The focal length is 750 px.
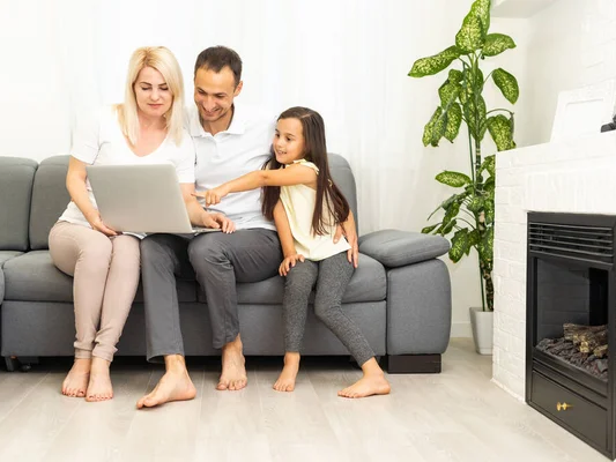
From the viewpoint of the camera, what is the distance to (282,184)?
263 cm

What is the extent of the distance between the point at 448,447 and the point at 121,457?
0.82 meters

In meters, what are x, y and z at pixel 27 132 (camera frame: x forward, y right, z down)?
(3.46, -1.30, -0.46)

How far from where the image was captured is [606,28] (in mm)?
2730

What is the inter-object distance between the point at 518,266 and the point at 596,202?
0.54 m

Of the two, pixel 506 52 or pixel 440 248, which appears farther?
pixel 506 52

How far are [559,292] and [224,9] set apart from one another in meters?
2.04

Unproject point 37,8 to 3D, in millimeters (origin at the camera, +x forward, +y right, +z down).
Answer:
(3417, -1236, -1017)

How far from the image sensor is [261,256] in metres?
2.63

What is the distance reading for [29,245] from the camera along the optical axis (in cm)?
317

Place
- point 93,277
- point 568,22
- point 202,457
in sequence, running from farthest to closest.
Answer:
point 568,22 → point 93,277 → point 202,457

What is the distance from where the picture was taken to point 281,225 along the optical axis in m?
2.71

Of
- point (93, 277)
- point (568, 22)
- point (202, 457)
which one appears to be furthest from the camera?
point (568, 22)

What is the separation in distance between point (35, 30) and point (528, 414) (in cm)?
268

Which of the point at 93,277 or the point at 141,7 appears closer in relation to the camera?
the point at 93,277

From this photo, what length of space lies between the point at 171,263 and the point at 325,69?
1.46 meters

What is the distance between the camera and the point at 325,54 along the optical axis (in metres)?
3.54

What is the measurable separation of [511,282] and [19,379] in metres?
1.74

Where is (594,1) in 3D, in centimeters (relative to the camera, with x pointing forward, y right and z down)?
(285, 108, -87)

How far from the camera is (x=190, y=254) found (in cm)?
253

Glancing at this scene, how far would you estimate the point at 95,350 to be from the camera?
7.81 ft

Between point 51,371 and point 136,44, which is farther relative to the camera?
point 136,44

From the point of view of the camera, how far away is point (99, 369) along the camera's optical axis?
238 centimetres
